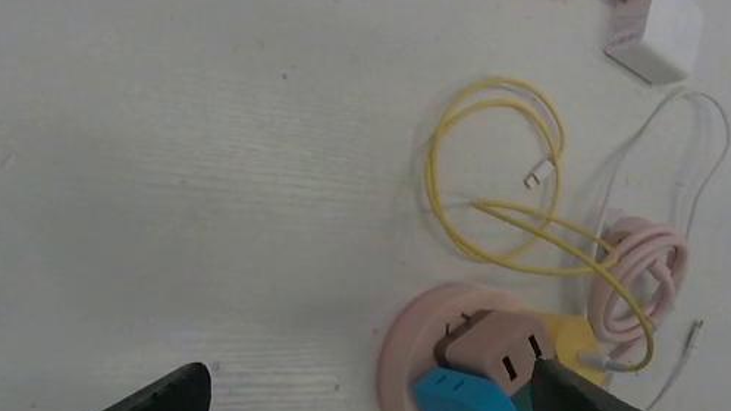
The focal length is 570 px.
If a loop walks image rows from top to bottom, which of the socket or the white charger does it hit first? The white charger.
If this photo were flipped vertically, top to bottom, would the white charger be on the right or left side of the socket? Right.
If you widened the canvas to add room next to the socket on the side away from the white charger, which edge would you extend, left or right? Left.
